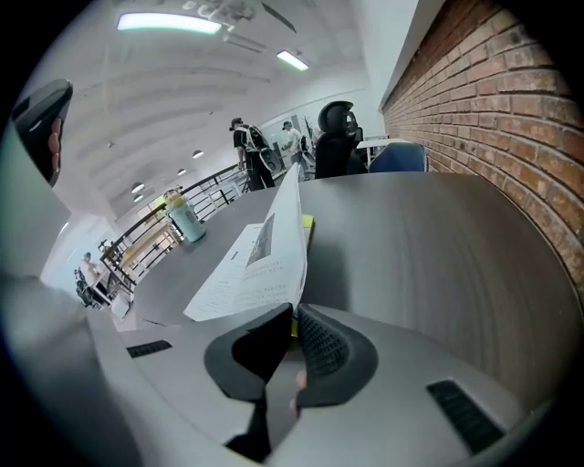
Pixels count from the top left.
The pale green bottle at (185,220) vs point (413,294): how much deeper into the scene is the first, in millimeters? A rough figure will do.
290

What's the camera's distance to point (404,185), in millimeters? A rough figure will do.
335

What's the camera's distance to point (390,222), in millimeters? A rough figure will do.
239

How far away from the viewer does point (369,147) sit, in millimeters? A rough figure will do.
1276

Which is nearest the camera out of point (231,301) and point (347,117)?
point (231,301)

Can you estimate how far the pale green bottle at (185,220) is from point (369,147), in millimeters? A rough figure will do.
1744

